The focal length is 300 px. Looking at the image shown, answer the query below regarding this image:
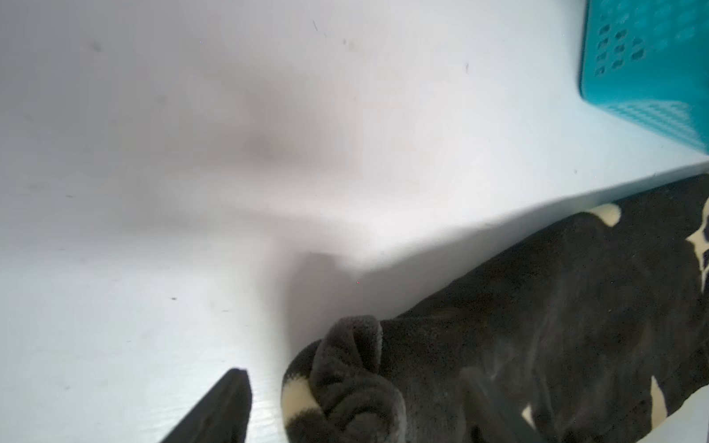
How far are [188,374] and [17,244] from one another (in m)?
0.083

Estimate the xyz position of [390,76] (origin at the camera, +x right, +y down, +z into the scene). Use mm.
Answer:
(21, -82, 176)

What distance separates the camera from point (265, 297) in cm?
15.6

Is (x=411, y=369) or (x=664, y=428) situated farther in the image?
(x=664, y=428)

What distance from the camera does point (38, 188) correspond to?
11.7cm

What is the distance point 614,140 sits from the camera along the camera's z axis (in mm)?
286

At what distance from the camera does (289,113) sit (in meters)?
0.153

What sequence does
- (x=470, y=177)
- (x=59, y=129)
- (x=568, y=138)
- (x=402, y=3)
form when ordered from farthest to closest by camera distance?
(x=568, y=138) → (x=470, y=177) → (x=402, y=3) → (x=59, y=129)

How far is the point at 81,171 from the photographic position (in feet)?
0.398

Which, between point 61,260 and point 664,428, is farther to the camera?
point 664,428

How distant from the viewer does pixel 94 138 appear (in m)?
0.122

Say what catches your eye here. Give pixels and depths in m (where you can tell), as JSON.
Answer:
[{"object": "teal basket", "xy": [683, 46], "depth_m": 0.186}, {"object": "small roll", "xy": [352, 395]}]

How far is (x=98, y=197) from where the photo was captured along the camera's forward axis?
124 millimetres

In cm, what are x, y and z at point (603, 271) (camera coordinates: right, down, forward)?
(22.0, 4.1, 26.0)

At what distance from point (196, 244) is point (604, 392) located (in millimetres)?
355

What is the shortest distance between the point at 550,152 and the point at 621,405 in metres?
0.242

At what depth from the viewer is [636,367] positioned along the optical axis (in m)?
0.300

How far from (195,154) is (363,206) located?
0.291ft
